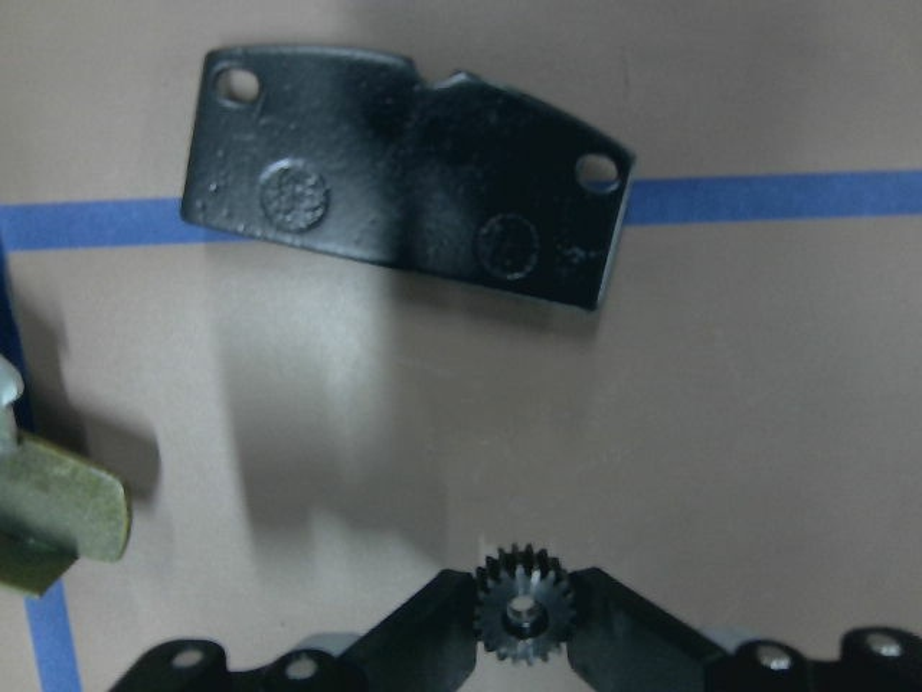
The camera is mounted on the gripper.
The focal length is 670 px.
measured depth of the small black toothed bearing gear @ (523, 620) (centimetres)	12.8
